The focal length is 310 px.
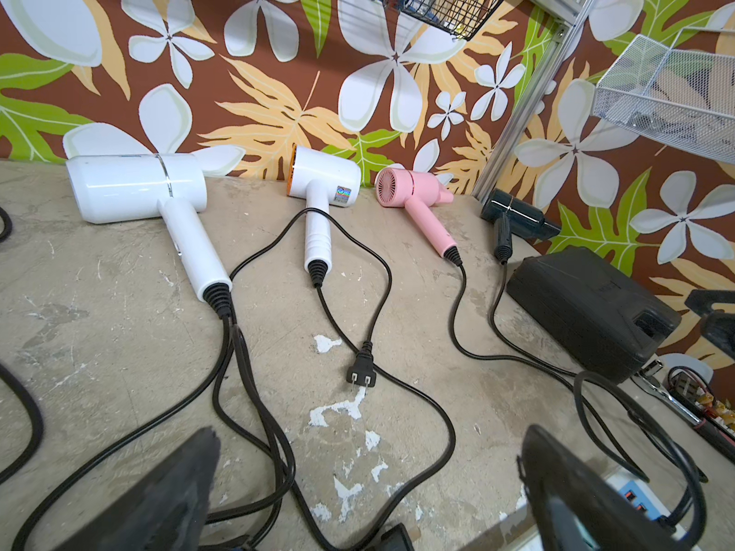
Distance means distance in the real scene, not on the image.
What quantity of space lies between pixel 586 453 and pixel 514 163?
2.162ft

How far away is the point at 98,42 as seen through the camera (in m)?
0.375

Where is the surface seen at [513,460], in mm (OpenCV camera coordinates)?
(138, 163, 290)

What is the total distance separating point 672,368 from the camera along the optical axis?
1.474 feet

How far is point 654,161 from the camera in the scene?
1.783ft

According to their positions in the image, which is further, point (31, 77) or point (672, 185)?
point (672, 185)

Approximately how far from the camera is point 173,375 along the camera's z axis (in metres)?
0.253

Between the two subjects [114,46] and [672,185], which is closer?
[114,46]

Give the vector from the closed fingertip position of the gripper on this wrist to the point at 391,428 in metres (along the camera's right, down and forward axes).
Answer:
(0.020, 0.078, 0.181)

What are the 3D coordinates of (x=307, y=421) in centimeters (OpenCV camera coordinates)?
(-4.9, 11.4, 25.9)

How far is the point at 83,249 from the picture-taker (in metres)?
0.314

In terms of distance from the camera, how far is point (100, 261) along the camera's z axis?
1.015 feet

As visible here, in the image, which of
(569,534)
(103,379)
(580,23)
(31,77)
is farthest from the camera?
(580,23)

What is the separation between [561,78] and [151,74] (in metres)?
0.777

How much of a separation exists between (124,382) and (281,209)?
297mm

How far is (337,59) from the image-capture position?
1.641 ft

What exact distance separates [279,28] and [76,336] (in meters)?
0.437

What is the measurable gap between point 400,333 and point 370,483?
155mm

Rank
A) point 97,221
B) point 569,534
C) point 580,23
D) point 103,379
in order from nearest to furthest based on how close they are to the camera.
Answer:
point 569,534, point 103,379, point 97,221, point 580,23

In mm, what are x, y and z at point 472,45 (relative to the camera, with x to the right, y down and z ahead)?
(203, -416, 586)

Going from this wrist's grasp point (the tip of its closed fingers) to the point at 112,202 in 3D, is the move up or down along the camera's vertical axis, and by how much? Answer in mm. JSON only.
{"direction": "up", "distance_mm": 120}

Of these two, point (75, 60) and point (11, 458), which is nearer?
point (11, 458)

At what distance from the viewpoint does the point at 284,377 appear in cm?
28.1

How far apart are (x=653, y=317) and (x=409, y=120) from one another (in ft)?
1.737

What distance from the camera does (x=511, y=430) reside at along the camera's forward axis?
1.031 ft

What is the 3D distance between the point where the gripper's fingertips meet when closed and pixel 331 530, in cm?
16.4

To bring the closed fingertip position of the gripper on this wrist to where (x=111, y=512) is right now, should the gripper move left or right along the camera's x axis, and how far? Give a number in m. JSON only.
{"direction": "left", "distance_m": 0.054}
